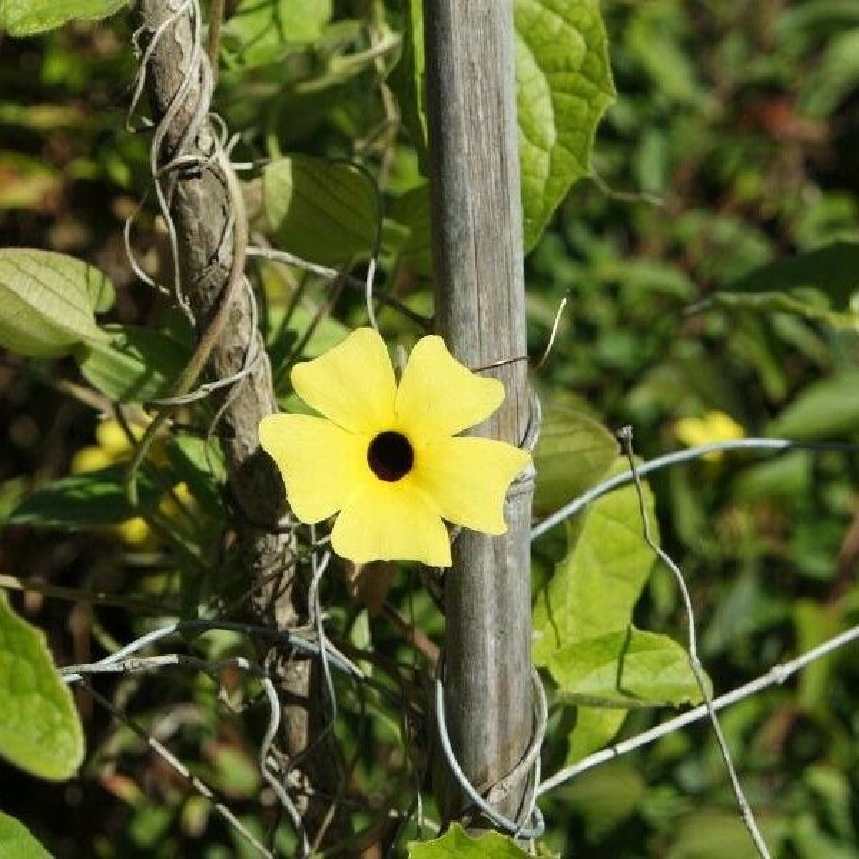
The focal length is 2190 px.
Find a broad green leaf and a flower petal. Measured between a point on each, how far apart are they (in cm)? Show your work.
Broad green leaf: pixel (596, 574), depth: about 42.5 cm
Flower petal: pixel (391, 527), depth: about 34.3 cm
Gap across the image: about 4.0 cm
Depth gap = 42.5 - 34.3 = 8.2 cm
Straight-line distance = sqrt(gap across the image^2 + depth gap^2) = sqrt(4.0^2 + 8.2^2) = 9.1 cm
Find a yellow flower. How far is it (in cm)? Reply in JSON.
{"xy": [391, 451], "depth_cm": 35.5}
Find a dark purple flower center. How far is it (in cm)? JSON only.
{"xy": [390, 455], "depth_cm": 35.5}
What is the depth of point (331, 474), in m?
0.34
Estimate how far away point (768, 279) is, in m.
0.49
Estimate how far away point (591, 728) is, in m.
0.42
